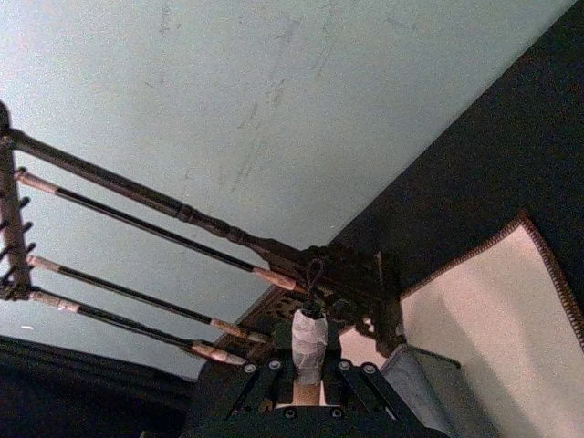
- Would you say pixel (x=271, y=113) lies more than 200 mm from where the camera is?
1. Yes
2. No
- 1
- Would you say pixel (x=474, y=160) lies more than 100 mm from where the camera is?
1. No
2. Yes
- 2
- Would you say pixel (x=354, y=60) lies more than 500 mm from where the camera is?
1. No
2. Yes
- 1
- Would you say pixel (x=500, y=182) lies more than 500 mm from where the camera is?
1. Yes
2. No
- 2
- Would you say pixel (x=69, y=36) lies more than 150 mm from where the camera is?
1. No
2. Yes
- 2
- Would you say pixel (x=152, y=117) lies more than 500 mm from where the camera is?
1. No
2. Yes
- 1
